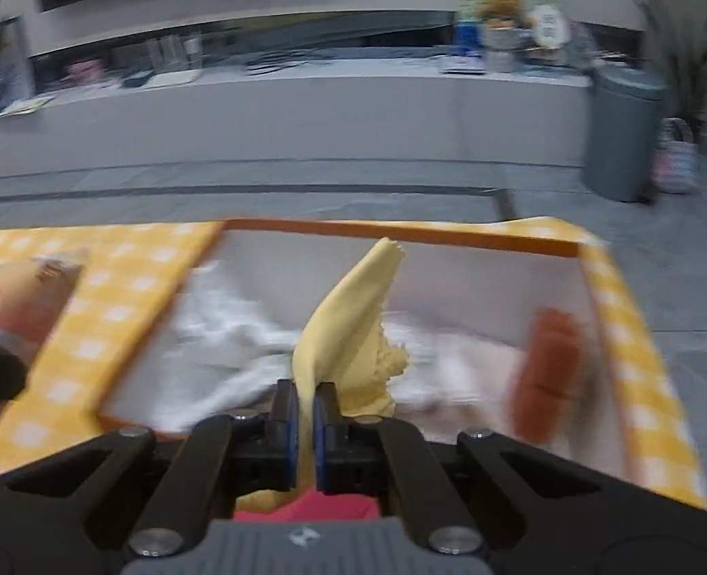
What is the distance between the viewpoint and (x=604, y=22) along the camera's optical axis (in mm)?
1454

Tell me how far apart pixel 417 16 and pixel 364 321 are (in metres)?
1.689

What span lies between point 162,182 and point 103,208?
22.4 cm

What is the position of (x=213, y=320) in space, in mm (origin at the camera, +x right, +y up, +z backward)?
(-90, -21, -321)

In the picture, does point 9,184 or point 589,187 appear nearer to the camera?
point 589,187

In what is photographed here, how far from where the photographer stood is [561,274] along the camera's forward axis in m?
0.361

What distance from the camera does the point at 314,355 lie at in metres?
0.138

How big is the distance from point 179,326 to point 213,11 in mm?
1656

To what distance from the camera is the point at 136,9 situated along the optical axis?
1.569 metres

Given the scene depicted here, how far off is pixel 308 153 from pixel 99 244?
45.98 inches

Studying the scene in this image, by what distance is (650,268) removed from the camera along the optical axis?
113.4cm

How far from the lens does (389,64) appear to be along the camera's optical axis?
1568 mm

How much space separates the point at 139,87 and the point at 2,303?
1685 mm

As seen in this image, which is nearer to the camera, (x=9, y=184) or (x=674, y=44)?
(x=674, y=44)

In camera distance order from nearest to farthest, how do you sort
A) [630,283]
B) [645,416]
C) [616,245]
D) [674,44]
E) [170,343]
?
[170,343] → [645,416] → [630,283] → [616,245] → [674,44]

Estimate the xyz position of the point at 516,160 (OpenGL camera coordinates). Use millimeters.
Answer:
(541, 411, -1589)

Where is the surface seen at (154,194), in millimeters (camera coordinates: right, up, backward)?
(-640, 299, -1547)

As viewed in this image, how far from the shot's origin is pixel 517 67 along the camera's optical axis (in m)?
1.495

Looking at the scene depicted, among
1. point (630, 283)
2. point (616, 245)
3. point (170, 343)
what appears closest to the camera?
point (170, 343)

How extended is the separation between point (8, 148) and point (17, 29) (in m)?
0.519

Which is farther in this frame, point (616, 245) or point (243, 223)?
point (616, 245)

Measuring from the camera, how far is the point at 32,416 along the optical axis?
357 mm

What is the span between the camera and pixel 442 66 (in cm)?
152.9
